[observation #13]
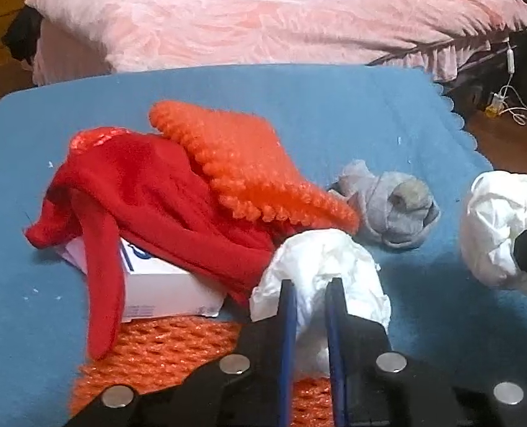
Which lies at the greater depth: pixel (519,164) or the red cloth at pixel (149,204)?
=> pixel (519,164)
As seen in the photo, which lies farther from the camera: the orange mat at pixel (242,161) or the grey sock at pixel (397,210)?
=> the grey sock
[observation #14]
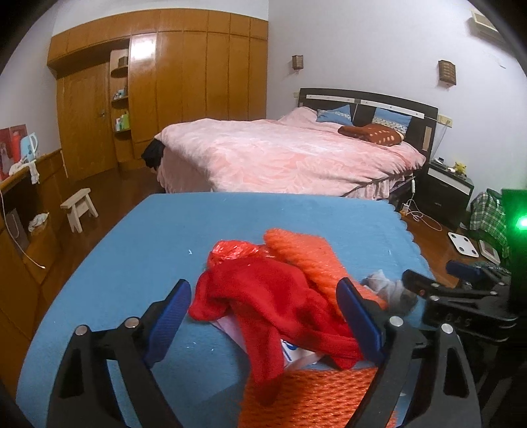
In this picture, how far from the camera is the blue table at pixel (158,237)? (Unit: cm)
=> 31cm
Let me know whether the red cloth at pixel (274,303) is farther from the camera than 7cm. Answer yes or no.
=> yes
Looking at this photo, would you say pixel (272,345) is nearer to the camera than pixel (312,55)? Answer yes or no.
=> yes
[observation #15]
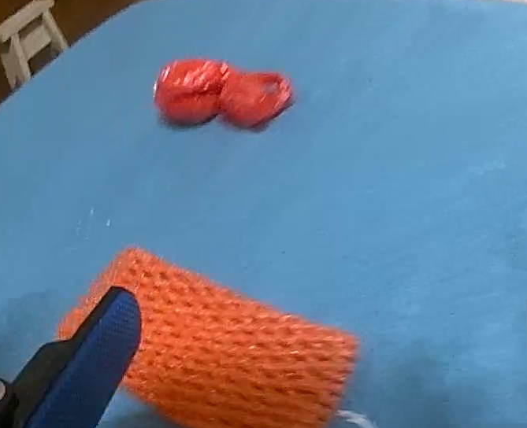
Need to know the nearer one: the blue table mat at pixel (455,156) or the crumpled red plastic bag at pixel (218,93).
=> the blue table mat
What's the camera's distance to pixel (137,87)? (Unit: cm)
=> 40cm
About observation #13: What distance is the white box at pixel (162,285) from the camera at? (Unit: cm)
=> 16cm
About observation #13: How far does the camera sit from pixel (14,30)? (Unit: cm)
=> 130cm
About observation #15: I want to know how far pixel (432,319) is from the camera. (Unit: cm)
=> 20cm
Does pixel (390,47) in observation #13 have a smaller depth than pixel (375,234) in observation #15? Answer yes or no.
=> no
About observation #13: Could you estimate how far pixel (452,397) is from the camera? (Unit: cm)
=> 6cm
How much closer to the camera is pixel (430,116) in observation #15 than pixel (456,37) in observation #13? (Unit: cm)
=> 68cm
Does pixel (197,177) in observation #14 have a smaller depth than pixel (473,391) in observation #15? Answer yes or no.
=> no
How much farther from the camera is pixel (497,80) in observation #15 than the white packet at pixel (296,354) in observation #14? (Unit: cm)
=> 19cm
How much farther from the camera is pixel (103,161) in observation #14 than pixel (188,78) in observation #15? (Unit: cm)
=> 205cm
